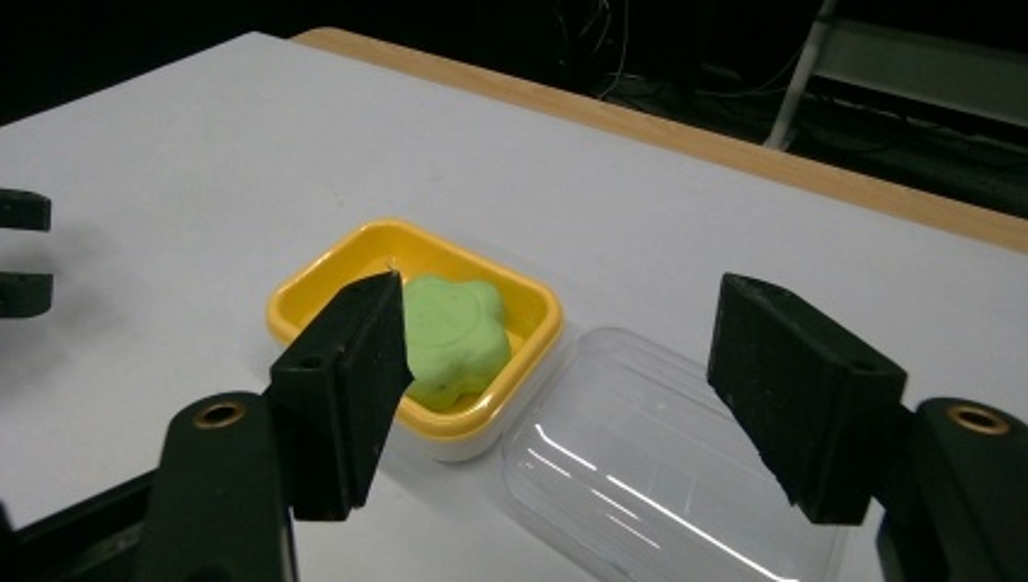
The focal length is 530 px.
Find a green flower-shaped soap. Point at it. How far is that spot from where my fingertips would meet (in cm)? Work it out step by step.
Where the fingertips would meet: pixel (554, 321), depth ~ 11.2 cm
Green flower-shaped soap: pixel (459, 345), depth ~ 22.4 cm
Ahead = object depth - fingertip depth = 22.4 - 11.2 = 11.2 cm
Right of the fingertips ~ -3.2 cm
Down from the fingertips ~ 1.7 cm
Straight-line distance = sqrt(ahead**2 + right**2 + down**2) = sqrt(11.2**2 + (-3.2)**2 + 1.7**2) = 11.8 cm
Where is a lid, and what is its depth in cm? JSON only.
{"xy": [643, 488], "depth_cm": 22.3}
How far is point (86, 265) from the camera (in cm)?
32.9
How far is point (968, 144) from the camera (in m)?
1.659
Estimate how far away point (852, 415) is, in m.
0.068
